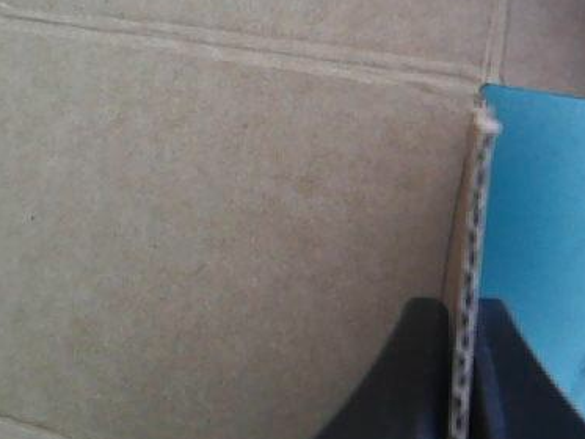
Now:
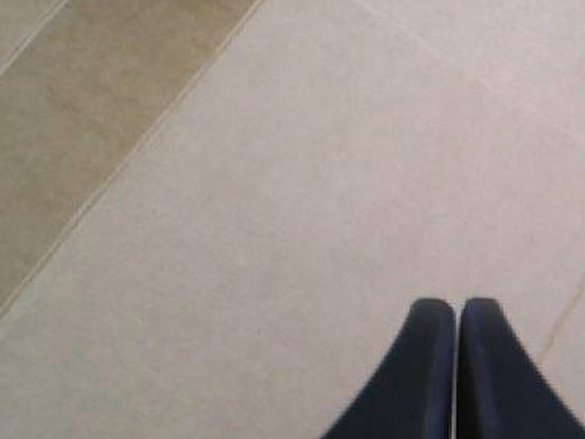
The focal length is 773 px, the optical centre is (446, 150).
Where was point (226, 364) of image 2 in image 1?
out of view
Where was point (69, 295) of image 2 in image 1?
out of view
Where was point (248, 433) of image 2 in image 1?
out of view
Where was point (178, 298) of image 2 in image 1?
out of view
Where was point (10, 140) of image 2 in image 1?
out of view
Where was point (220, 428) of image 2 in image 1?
out of view
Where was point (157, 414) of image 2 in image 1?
out of view
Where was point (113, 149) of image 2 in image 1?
out of view
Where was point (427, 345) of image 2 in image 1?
on the gripper
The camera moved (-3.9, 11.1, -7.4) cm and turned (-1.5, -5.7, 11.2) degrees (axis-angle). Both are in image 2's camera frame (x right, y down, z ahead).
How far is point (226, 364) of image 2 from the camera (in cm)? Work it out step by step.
Same point in image 1: out of view, so can't triangulate
Depth ≈ 31.0 cm
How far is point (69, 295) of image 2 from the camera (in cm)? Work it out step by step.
Same point in image 1: out of view, so can't triangulate
Depth ≈ 32.0 cm
